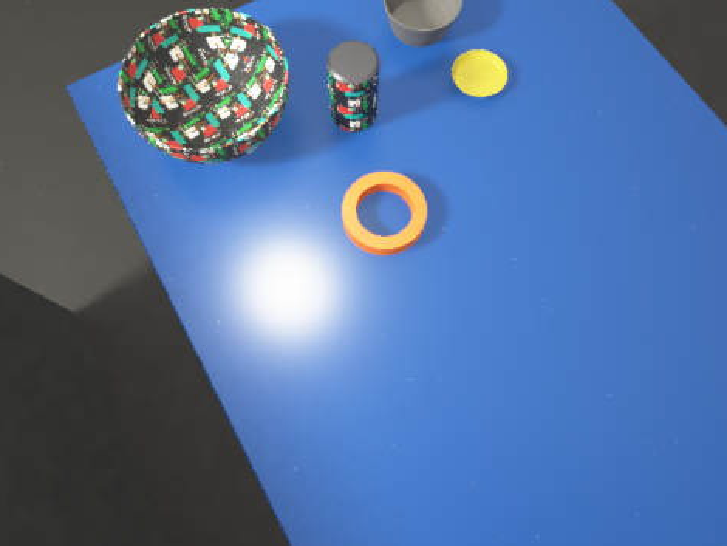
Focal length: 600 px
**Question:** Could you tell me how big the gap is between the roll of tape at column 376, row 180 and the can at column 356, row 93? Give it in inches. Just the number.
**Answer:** 3

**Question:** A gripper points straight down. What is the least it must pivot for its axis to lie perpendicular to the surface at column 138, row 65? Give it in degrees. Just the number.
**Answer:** 81

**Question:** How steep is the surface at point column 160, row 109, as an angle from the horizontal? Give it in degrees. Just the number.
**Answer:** 46

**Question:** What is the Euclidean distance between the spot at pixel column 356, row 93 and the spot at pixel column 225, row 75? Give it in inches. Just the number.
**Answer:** 9

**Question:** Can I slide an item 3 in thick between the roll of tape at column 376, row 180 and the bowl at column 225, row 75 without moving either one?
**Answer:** Yes

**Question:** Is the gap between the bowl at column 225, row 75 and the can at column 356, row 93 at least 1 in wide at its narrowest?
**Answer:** Yes

